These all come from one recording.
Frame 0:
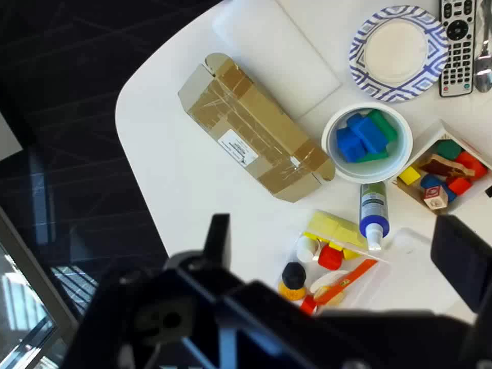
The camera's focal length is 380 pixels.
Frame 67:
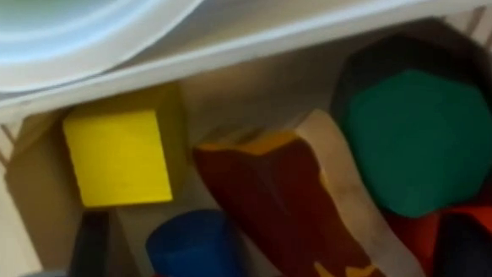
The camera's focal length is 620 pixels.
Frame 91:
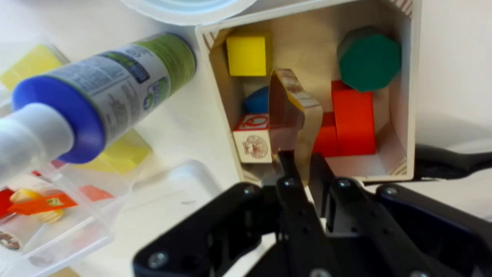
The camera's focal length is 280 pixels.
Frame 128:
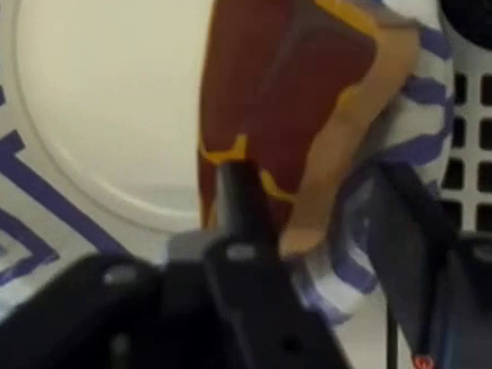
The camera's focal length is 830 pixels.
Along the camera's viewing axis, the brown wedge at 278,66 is 6.3 in out.
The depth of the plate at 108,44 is 8.9 in.
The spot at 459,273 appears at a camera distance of 5.0 in.
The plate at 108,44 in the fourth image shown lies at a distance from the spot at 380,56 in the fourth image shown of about 3.8 in.
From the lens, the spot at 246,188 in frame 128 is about 6.0 in away.
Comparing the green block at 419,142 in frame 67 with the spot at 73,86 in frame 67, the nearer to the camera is the spot at 73,86 in frame 67.
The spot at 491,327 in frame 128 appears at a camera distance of 4.2 in.
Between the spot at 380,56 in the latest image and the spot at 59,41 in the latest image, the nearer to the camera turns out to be the spot at 380,56 in the latest image.
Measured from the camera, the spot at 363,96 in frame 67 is 6.4 in away.
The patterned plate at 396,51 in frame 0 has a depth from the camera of 24.5 in.
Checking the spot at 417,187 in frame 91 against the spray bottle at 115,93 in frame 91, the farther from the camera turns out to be the spot at 417,187 in frame 91.
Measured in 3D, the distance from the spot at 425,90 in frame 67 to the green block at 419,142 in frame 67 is 0.5 in.
